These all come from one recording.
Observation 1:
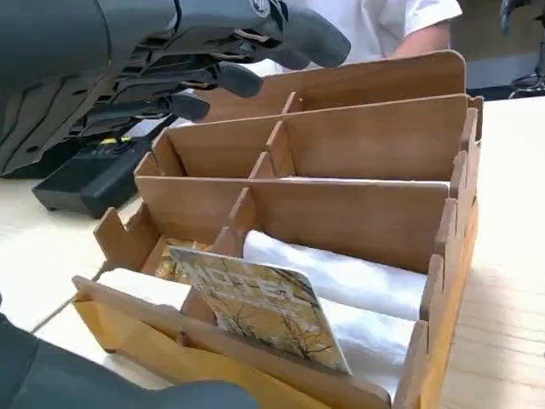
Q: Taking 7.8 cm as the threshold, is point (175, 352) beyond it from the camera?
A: yes
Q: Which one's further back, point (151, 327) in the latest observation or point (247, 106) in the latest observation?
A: point (247, 106) in the latest observation
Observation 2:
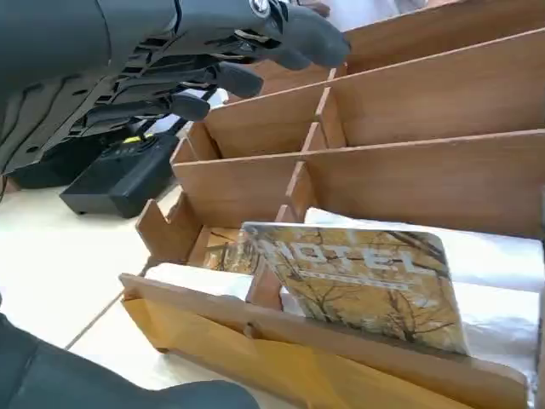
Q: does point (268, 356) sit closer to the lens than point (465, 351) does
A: no
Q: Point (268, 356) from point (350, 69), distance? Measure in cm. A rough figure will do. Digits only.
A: 17
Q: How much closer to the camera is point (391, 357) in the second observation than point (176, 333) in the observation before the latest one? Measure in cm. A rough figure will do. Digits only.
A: 6
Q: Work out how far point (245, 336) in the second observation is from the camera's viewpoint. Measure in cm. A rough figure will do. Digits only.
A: 17
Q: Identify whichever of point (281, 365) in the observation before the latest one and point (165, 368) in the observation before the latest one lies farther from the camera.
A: point (165, 368) in the observation before the latest one
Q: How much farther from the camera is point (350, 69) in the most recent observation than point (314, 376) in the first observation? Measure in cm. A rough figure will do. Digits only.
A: 10
